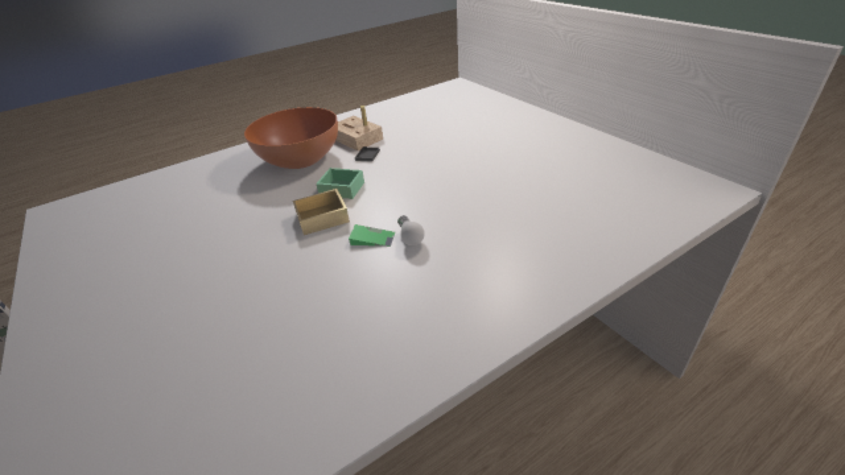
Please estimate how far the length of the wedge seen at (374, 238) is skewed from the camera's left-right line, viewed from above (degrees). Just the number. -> 8
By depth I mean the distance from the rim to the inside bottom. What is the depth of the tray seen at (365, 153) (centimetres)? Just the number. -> 0.8
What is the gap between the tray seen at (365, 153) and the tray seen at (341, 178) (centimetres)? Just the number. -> 10.9
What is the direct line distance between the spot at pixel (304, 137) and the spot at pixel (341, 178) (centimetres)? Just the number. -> 27.4
